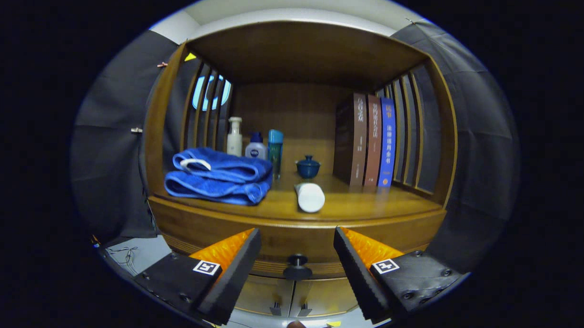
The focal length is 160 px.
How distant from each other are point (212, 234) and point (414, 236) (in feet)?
1.101

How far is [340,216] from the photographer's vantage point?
8.26 inches

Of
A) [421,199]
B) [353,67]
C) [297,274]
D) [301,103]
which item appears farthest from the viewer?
[301,103]

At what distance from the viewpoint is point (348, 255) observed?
0.091 meters

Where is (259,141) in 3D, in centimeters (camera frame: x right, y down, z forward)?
(-9.8, -7.8, 46.0)

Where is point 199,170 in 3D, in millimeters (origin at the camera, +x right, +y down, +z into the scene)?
(-170, 12, 251)

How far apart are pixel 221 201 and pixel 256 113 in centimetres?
42.7

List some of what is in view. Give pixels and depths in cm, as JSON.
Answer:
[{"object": "folded blue towel", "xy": [217, 176], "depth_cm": 24.1}, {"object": "dark drawer knob", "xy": [297, 265], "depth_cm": 17.3}, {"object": "countertop", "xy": [370, 207], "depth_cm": 24.0}, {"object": "lidded blue cup", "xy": [308, 167], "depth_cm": 45.1}, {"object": "white tube", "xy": [310, 196], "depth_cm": 21.6}]

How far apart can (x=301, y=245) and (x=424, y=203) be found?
0.276m

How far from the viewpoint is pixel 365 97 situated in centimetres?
36.6

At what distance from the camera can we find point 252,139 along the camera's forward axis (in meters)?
0.459

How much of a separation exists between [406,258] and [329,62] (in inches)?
19.87

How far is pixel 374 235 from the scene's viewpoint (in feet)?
0.600

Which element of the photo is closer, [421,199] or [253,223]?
[253,223]

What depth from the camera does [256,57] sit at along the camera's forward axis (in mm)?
333

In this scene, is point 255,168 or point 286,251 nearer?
point 286,251

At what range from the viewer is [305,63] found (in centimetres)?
37.2

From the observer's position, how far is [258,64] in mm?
380
